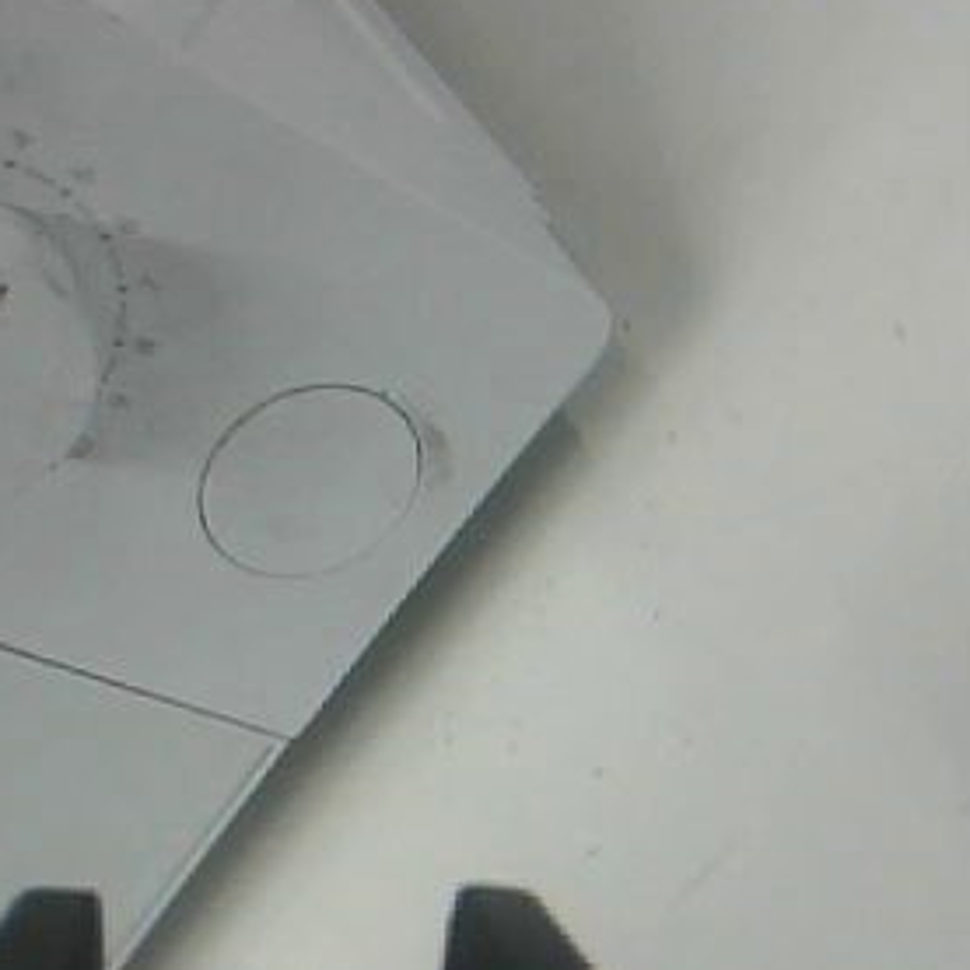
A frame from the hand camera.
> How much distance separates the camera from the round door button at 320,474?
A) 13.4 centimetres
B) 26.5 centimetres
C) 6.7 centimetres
B
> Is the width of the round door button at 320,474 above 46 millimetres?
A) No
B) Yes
A
